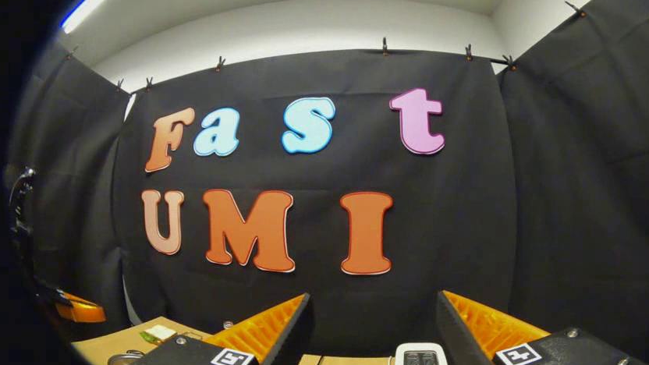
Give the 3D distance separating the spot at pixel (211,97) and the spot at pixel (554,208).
174.5 cm
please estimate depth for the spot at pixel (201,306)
93.3 cm
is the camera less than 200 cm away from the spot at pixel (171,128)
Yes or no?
yes
